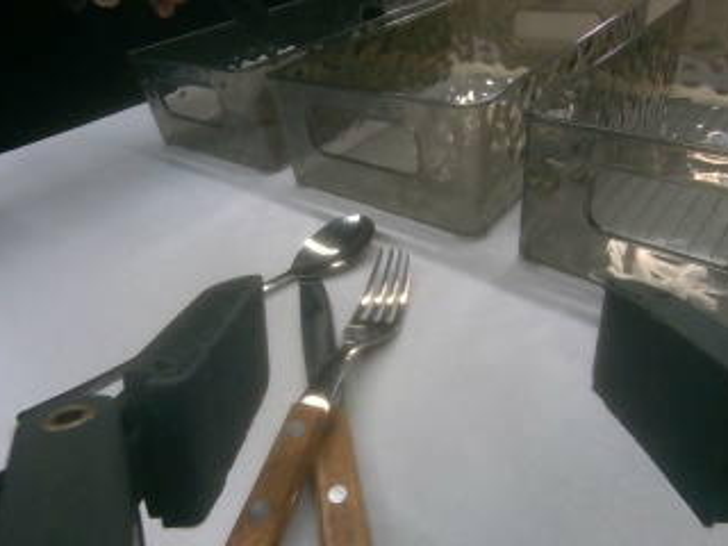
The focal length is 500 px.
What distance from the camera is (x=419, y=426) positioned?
185 millimetres

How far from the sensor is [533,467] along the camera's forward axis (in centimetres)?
16.6

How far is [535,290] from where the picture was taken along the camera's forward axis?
0.236m

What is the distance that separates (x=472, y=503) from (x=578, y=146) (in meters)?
0.142

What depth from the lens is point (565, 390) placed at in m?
0.189

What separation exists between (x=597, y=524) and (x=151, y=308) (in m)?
0.224

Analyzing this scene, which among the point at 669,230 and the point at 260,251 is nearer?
the point at 669,230

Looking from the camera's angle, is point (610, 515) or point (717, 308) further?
point (717, 308)

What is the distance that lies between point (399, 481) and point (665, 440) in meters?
0.106

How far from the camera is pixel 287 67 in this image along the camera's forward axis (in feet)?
1.050

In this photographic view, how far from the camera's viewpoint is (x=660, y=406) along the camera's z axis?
0.263 ft

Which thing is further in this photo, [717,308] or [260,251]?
[260,251]

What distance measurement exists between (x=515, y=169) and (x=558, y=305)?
0.089 meters

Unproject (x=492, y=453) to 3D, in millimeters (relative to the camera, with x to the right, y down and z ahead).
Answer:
(45, 64, 172)

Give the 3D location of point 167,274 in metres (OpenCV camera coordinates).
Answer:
(-0.112, 0.001, 0.287)

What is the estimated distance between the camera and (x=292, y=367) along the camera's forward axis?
0.714 feet

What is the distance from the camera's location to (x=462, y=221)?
267mm

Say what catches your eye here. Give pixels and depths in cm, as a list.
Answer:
- fork (376, 299): 24.4 cm
- knife (317, 326): 23.0 cm
